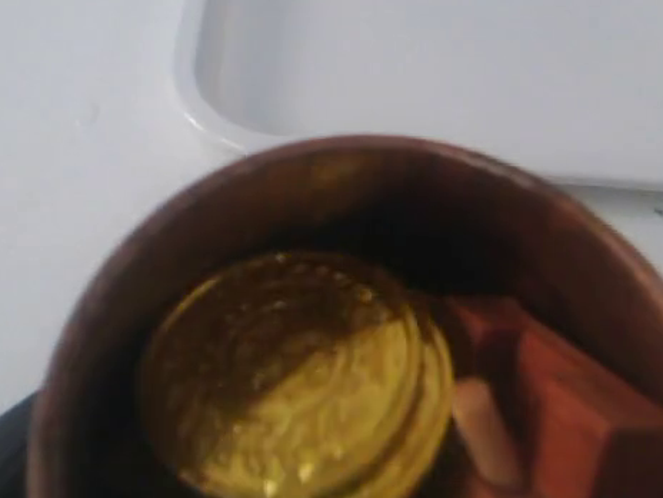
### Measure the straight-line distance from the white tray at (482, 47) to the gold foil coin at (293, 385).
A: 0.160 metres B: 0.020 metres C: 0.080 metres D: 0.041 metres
A

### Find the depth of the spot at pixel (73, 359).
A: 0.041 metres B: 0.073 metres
B

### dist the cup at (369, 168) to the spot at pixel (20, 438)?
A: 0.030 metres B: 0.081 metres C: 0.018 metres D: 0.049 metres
D

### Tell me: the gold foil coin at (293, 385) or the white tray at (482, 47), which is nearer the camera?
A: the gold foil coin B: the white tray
A

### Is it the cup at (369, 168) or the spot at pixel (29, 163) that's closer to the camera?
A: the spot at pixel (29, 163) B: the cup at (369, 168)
B

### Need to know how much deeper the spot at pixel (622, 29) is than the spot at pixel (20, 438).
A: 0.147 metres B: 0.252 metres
A

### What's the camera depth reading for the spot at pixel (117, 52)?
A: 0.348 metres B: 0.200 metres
B

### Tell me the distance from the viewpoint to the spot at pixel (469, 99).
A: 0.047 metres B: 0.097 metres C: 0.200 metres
C

